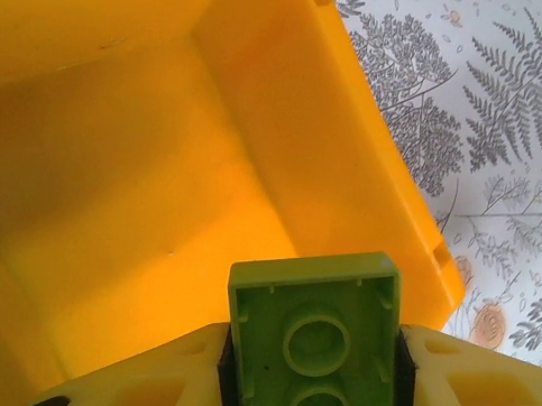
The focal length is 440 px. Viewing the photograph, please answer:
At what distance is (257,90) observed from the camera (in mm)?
161

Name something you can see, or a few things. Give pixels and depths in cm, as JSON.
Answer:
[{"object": "lime green studded plastic brick", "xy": [313, 349], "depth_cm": 8.5}]

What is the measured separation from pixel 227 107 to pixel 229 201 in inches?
1.56

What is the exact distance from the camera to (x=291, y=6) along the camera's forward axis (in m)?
0.127

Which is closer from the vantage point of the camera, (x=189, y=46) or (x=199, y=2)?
(x=199, y=2)

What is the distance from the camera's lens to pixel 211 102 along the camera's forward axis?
18.7cm

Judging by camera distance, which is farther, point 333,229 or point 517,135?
point 517,135

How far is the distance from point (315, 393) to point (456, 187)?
199mm

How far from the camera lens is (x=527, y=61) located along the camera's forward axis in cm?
29.6

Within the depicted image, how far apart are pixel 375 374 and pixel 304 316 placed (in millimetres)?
21

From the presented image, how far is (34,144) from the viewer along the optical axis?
0.158 meters

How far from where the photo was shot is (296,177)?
16.6cm

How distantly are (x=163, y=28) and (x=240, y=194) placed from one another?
7.2 cm

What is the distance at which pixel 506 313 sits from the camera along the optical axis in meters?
0.259

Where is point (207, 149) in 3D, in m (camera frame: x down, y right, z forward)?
(-0.022, -0.026, 0.185)

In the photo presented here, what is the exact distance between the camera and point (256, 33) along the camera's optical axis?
0.480ft

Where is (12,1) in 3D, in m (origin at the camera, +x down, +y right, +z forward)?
(-0.049, -0.063, 0.109)

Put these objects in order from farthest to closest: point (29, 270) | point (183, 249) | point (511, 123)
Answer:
point (511, 123) → point (183, 249) → point (29, 270)
